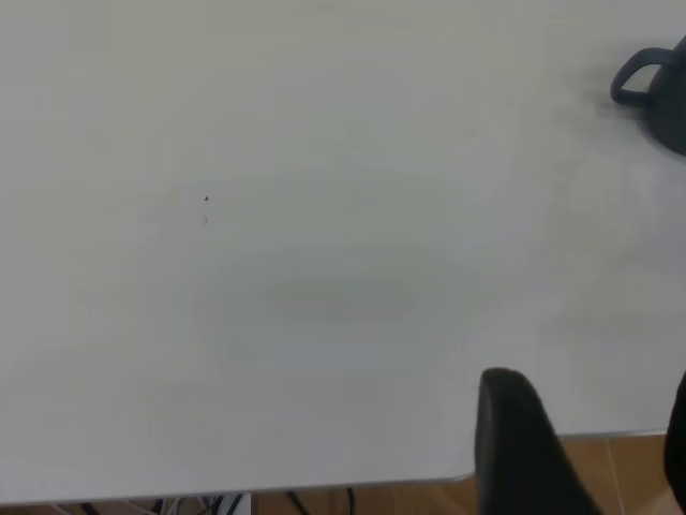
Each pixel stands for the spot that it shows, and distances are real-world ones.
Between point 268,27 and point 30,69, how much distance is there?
22.4 cm

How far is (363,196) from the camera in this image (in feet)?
1.804

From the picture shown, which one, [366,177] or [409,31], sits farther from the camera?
[409,31]

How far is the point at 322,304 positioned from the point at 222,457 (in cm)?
13.3

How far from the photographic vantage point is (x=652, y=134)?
22.40 inches

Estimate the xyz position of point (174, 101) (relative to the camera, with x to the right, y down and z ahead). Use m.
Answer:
(-0.159, -0.148, 0.597)

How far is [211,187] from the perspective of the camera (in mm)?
557

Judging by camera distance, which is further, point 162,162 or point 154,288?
point 162,162

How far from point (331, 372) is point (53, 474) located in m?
0.205

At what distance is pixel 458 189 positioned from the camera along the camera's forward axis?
21.69 inches

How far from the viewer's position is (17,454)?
46.7cm

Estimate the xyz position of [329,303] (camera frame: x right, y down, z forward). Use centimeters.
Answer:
(-1.6, 2.9, 51.0)

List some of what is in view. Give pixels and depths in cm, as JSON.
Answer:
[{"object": "cup", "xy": [656, 84], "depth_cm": 53.8}]

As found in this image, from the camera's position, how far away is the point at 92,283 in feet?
1.711

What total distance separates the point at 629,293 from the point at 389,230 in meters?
0.191

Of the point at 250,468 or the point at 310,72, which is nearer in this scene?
the point at 250,468

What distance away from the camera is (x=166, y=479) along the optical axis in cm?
45.8

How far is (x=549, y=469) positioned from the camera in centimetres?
8.6
